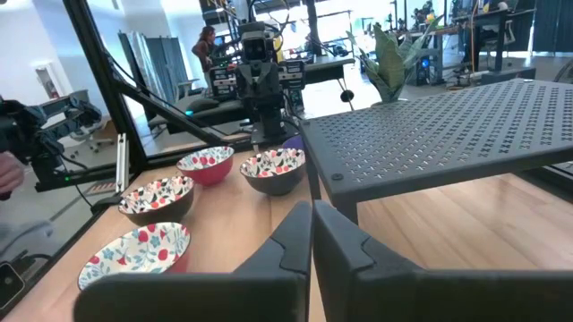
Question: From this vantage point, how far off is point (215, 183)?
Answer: ~600 millimeters

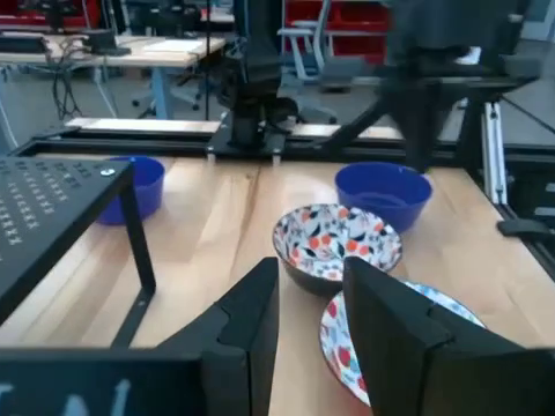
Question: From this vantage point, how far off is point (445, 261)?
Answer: ~417 millimeters

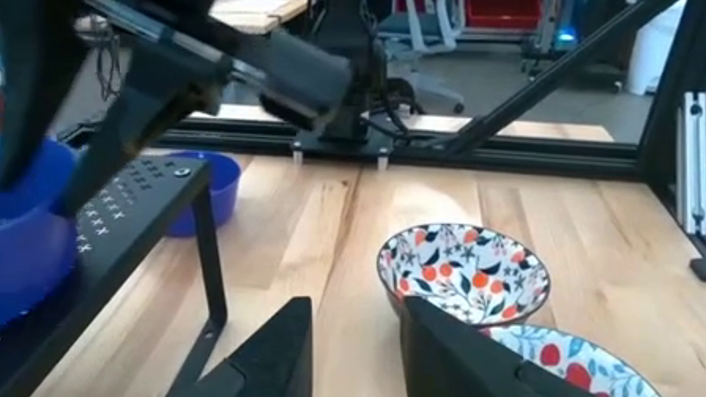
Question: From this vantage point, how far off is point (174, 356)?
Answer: ~360 millimeters

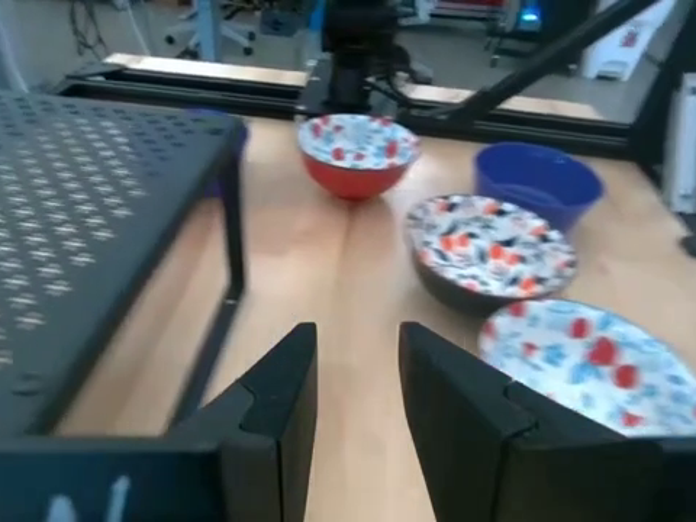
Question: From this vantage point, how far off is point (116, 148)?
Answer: ~240 millimeters

